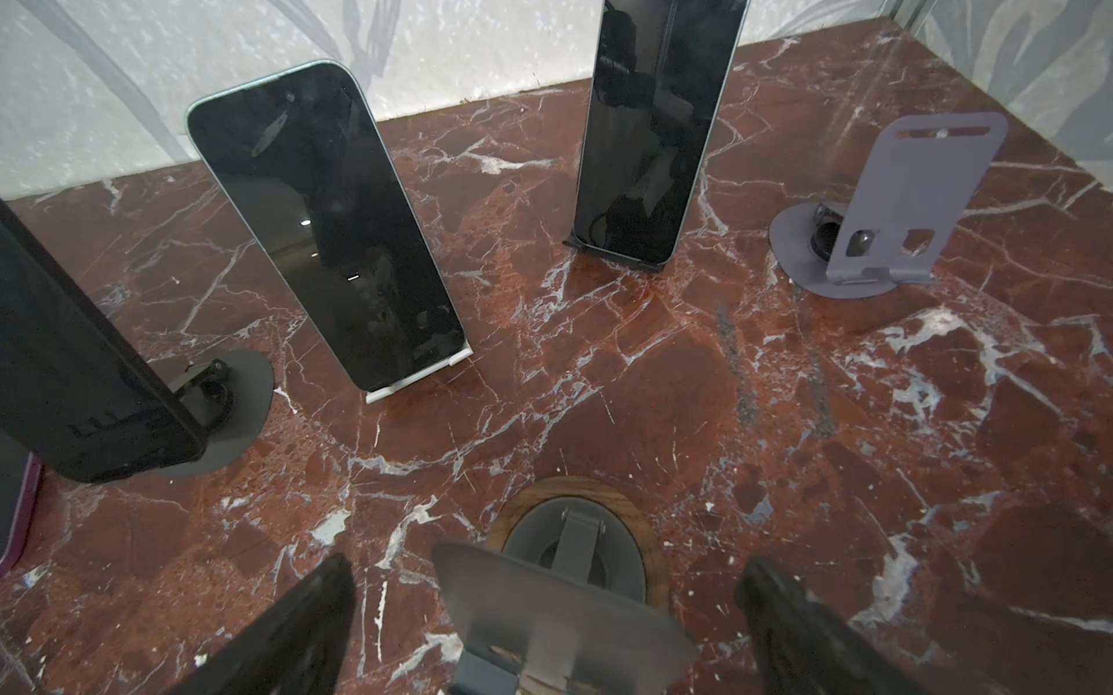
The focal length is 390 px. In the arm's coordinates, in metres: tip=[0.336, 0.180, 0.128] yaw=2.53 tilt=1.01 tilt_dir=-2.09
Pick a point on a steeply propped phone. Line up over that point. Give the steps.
Steeply propped phone: at (651, 132)
Where the gripper would land: (573, 588)
Error right in the image ≈ 0.061 m
Error up in the image ≈ 0.210 m
Image right, in the arm's axes = (cos(yaw), sin(yaw)) = (cos(2.53), sin(2.53)) = (-0.819, 0.574)
Image up, in the arm's axes = (-sin(yaw), cos(yaw)) = (-0.574, -0.819)
Move = error right × image right + error up × image up = 0.061 × (-0.819, 0.574) + 0.210 × (-0.574, -0.819) = (-0.170, -0.137) m
Target = tip + move = (0.336, 0.180) + (-0.170, -0.137) = (0.166, 0.043) m
Length of the move = √((-0.170)² + (-0.137)²) = 0.218 m
Already lined up (within 0.02 m)? 0.218 ≥ 0.02, so no
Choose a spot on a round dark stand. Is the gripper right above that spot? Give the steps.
Round dark stand: at (241, 391)
Where the gripper would land: (573, 588)
Error right in the image ≈ -0.221 m
Error up in the image ≈ 0.111 m
Image right, in the arm's axes = (cos(yaw), sin(yaw)) = (cos(2.53), sin(2.53)) = (-0.819, 0.574)
Image up, in the arm's axes = (-sin(yaw), cos(yaw)) = (-0.574, -0.819)
Move = error right × image right + error up × image up = -0.221 × (-0.819, 0.574) + 0.111 × (-0.574, -0.819) = (0.117, -0.218) m
Target = tip + move = (0.336, 0.180) + (0.117, -0.218) = (0.453, -0.038) m
Length of the move = √(0.117² + (-0.218)²) = 0.247 m
Lined up (within 0.02 m)? 0.247 ≥ 0.02, so no
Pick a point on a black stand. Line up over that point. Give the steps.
Black stand: at (607, 252)
Where the gripper would land: (573, 588)
Error right in the image ≈ 0.035 m
Error up in the image ≈ 0.189 m
Image right, in the arm's axes = (cos(yaw), sin(yaw)) = (cos(2.53), sin(2.53)) = (-0.819, 0.574)
Image up, in the arm's axes = (-sin(yaw), cos(yaw)) = (-0.574, -0.819)
Move = error right × image right + error up × image up = 0.035 × (-0.819, 0.574) + 0.189 × (-0.574, -0.819) = (-0.137, -0.135) m
Target = tip + move = (0.336, 0.180) + (-0.137, -0.135) = (0.199, 0.045) m
Length of the move = √((-0.137)² + (-0.135)²) = 0.192 m
Already lined up (within 0.02 m)? 0.192 ≥ 0.02, so no
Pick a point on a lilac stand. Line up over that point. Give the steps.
Lilac stand: at (915, 187)
Where the gripper would land: (573, 588)
Error right in the image ≈ 0.196 m
Error up in the image ≈ 0.172 m
Image right, in the arm's axes = (cos(yaw), sin(yaw)) = (cos(2.53), sin(2.53)) = (-0.819, 0.574)
Image up, in the arm's axes = (-sin(yaw), cos(yaw)) = (-0.574, -0.819)
Move = error right × image right + error up × image up = 0.196 × (-0.819, 0.574) + 0.172 × (-0.574, -0.819) = (-0.259, -0.028) m
Target = tip + move = (0.336, 0.180) + (-0.259, -0.028) = (0.077, 0.152) m
Length of the move = √((-0.259)² + (-0.028)²) = 0.261 m
Already lined up (within 0.02 m)? 0.261 ≥ 0.02, so no
